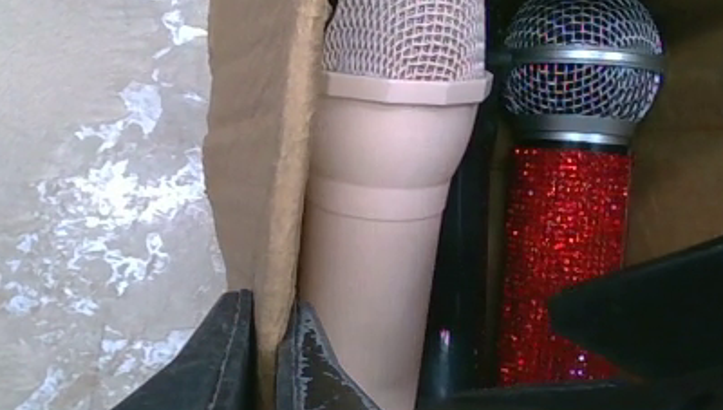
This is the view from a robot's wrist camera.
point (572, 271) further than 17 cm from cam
Yes.
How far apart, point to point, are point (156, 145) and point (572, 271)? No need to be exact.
A straight line from point (156, 145) to point (572, 271) would be 17 cm long.
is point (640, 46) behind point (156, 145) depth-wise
No.
